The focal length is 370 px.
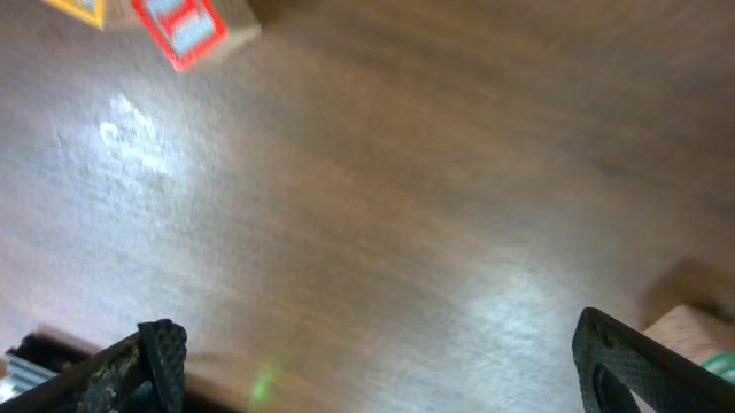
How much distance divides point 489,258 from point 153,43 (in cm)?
19.9

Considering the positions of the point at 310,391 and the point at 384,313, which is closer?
the point at 384,313

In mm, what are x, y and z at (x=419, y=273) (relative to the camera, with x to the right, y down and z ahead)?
(29, 38, 210)

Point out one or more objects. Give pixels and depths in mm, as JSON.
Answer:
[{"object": "red-faced cube", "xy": [188, 28], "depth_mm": 139}]

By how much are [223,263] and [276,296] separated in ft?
0.130

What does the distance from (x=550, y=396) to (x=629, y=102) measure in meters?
0.184

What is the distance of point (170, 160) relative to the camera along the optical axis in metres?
0.207

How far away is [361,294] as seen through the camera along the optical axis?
225 mm

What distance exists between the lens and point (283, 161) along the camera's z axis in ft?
0.633

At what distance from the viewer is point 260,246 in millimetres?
223

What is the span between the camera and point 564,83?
151mm

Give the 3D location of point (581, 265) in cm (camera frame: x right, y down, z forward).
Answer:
(10.8, 3.0, 18.8)

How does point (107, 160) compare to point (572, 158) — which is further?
point (107, 160)

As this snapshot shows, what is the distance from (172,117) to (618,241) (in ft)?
0.761

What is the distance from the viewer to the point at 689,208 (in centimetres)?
16.4

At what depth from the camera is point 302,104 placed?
177mm

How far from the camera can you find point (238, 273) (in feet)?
0.779

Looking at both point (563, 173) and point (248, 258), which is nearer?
point (563, 173)
